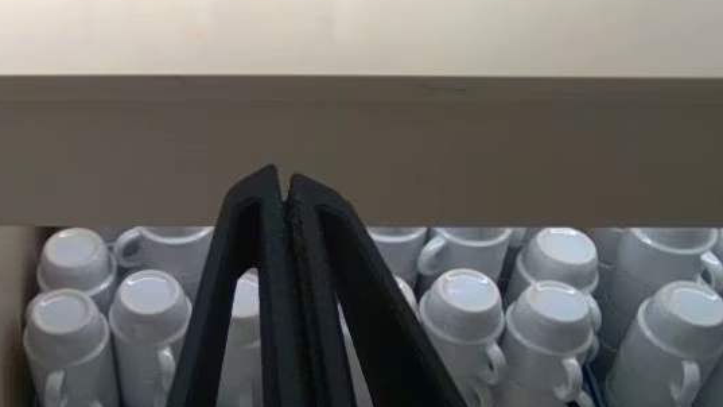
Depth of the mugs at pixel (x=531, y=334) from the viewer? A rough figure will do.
About 78 centimeters
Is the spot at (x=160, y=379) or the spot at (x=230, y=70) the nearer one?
The spot at (x=230, y=70)
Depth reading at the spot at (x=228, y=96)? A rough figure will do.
About 43 centimeters
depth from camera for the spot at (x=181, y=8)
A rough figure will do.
About 47 centimeters
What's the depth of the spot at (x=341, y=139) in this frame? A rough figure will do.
About 45 centimeters
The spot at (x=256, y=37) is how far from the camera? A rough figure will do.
About 45 centimeters
